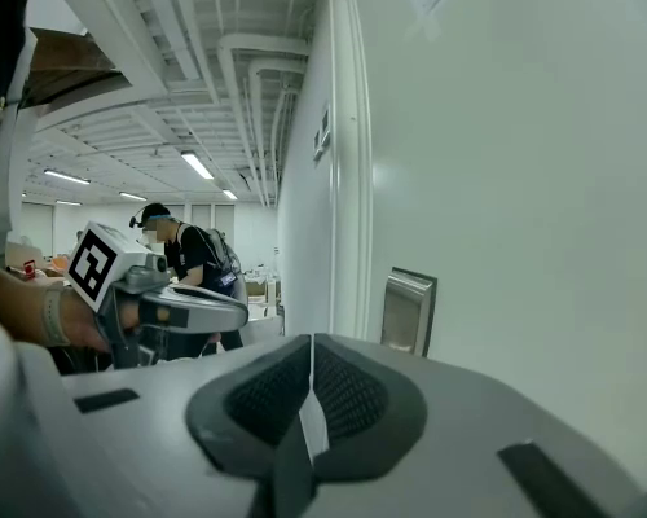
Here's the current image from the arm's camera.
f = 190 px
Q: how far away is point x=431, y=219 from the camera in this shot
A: Depth: 18 cm.
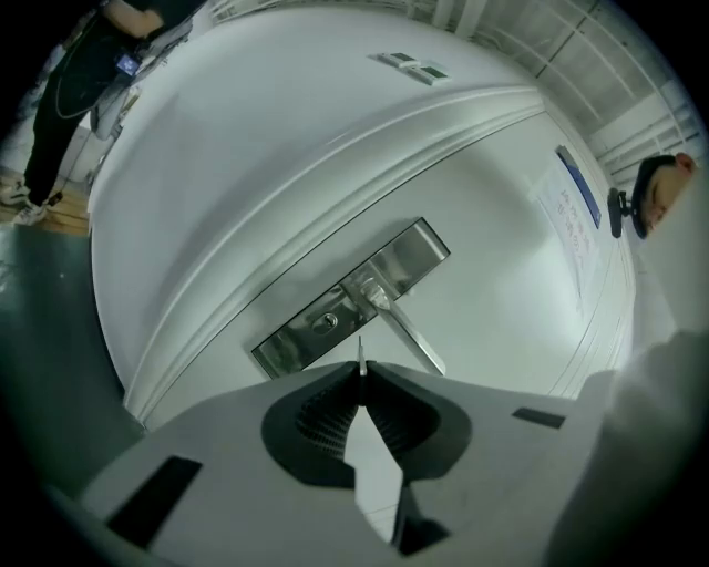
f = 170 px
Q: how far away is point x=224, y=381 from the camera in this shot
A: Depth: 22 cm.
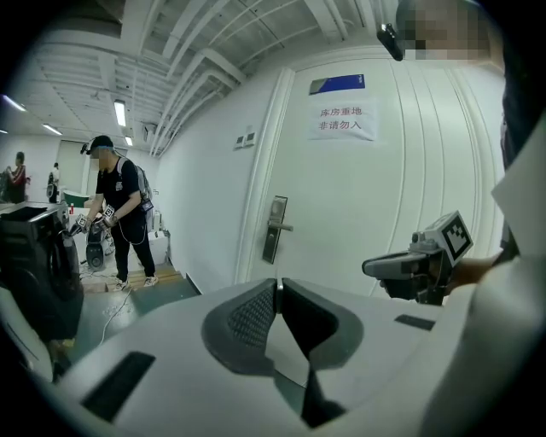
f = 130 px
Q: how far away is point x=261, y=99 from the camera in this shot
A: Depth: 77 cm.
